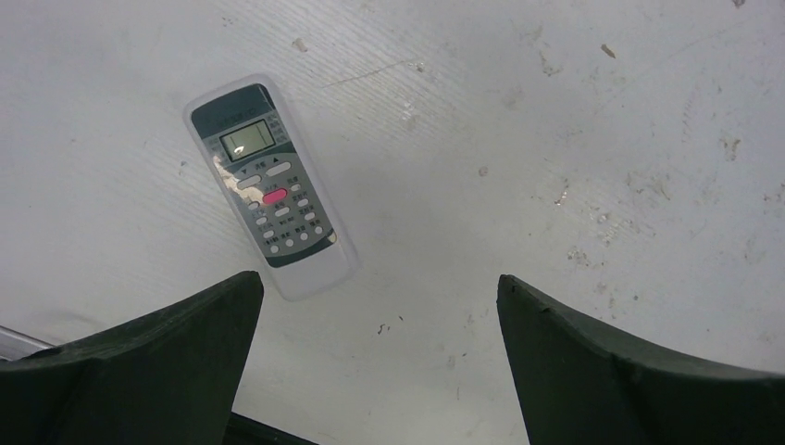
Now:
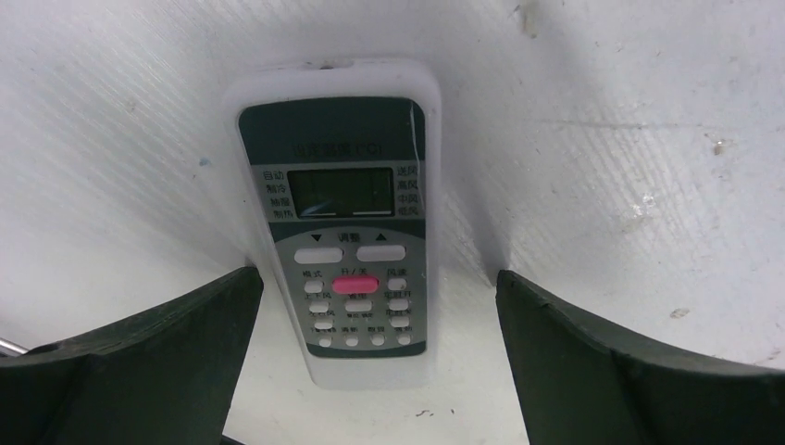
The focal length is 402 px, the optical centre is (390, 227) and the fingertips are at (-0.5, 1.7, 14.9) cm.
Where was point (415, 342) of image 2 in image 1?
[326, 231]
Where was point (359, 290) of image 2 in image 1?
[277, 198]
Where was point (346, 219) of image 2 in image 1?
[254, 155]
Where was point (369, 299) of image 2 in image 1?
[287, 206]
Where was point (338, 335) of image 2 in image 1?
[280, 242]
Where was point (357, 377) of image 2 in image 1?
[307, 280]
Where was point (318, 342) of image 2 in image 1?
[271, 250]
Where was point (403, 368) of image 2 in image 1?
[329, 259]
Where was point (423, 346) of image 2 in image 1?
[333, 233]
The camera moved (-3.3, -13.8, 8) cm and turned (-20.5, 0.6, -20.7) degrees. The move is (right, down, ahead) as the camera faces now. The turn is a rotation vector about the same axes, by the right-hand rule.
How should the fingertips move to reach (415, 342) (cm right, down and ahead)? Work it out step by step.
Same point in image 1: (326, 231)
Lens distortion: small
With the camera's turn undone = (326, 231) rotated by (20.5, -0.6, 20.7) degrees = (347, 58)
Shift in y = 58 - 342 = -284 px
Pixels from centre = 58 - 227 = -169 px
Depth = (focal length * move down - pixels from centre * move ahead) / shift = (402 * (-13.8) - (-169) * 8) / (-284) = (-5547.6 - (-1352)) / (-284) = -4195.6 / (-284) = 14.8 cm
Right of the camera = (x - centre x) * depth / focal length = (415 - 390) * 14.8 / 402 = 0.9 cm
Down from the camera = (y - centre y) * depth / focal length = (342 - 227) * 14.8 / 402 = 4.2 cm
Offset = (right, down, depth) - fingertips = (0.9, 4.2, 14.8) - (-0.5, 1.7, 14.9) = (1.4, 2.5, -0.1) cm
Would the fingertips close on that exact spot? maybe
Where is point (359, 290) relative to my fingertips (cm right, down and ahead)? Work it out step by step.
Same point in image 1: (277, 198)
Lens distortion: small
With the camera's turn undone = (277, 198) rotated by (20.5, -0.6, 20.7) degrees = (307, 0)
Shift in y = 0 - 290 = -290 px
Pixels from centre = 0 - 227 = -227 px
Depth = (focal length * move down - pixels from centre * move ahead) / shift = (402 * (-13.8) - (-227) * 8) / (-290) = (-5547.6 - (-1816)) / (-290) = -3731.6 / (-290) = 12.9 cm
Right of the camera = (x - centre x) * depth / focal length = (359 - 390) * 12.9 / 402 = -1.0 cm
Down from the camera = (y - centre y) * depth / focal length = (290 - 227) * 12.9 / 402 = 2.0 cm
Offset = (right, down, depth) - fingertips = (-1.0, 2.0, 12.9) - (-0.5, 1.7, 14.9) = (-0.5, 0.3, -2.0) cm
Would the fingertips close on that exact spot? maybe
